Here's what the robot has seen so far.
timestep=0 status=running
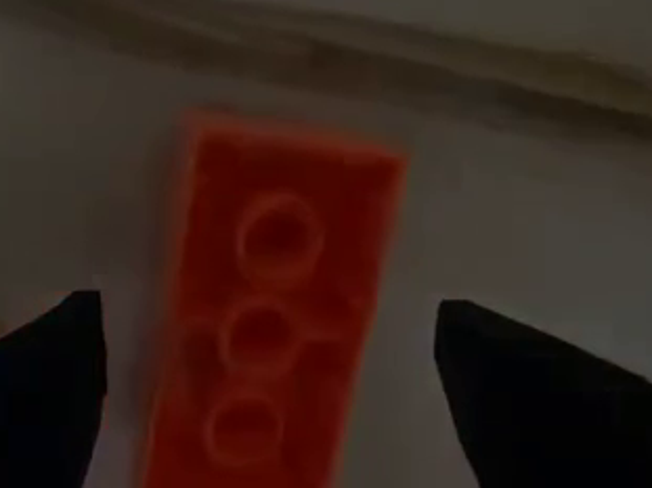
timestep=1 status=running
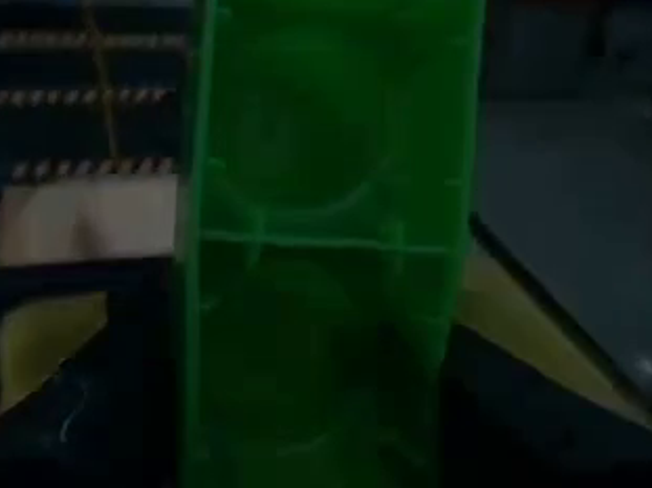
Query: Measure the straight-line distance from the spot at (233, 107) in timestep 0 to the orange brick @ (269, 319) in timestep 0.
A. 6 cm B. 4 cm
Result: B
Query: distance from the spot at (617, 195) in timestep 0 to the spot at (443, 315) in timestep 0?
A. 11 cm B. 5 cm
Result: B
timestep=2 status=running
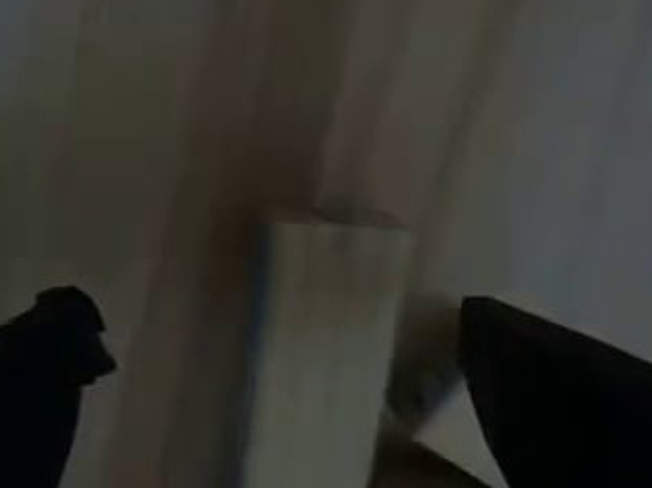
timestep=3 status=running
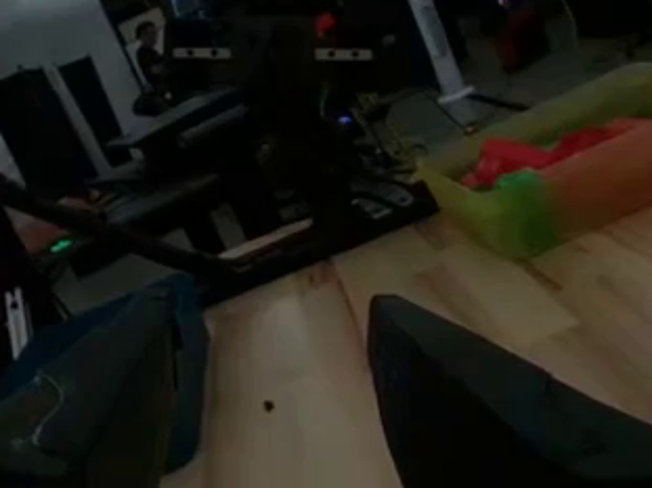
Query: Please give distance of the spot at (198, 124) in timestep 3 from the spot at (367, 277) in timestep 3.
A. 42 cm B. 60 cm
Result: B
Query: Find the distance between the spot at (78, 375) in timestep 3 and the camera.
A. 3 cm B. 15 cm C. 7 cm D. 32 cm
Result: C
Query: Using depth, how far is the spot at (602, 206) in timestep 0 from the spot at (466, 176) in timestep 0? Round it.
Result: 3 cm
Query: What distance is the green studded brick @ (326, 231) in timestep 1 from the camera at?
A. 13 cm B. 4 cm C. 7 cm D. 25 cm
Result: C
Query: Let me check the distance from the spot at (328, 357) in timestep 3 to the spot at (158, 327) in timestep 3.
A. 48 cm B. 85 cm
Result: A
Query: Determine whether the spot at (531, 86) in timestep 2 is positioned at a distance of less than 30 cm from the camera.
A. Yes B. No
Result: A
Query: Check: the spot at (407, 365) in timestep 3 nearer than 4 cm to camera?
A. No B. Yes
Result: A
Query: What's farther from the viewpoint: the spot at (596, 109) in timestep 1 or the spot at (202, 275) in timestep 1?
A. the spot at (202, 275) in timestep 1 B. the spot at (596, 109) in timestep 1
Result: B
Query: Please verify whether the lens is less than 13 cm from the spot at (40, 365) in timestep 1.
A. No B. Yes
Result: A
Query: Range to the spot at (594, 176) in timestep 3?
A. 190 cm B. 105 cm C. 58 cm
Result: C
